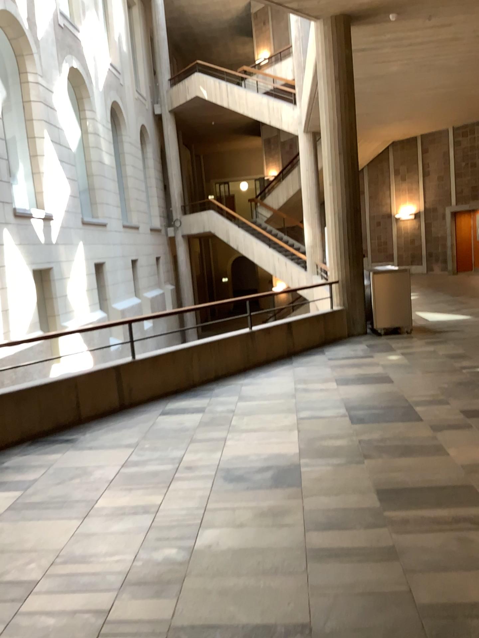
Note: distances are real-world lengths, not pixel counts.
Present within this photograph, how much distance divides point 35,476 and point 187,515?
1486mm

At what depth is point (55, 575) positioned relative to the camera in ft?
8.95

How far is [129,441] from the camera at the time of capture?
462 cm

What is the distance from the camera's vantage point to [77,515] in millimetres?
3344

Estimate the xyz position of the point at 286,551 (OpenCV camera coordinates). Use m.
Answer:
(0.25, 1.24, 2.77)

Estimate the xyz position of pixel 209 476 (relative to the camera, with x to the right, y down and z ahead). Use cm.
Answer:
(-20, 115, 374)

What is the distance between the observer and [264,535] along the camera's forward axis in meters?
2.92

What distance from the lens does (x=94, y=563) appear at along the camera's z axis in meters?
2.80

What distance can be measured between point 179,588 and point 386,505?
1301 millimetres

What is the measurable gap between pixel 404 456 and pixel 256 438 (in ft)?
3.87

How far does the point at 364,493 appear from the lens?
3299mm

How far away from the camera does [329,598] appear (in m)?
2.38

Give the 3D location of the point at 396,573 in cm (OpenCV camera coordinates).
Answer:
(74, 123, 252)

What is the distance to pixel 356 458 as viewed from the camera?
3.82 m

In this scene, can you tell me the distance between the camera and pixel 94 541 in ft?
9.92
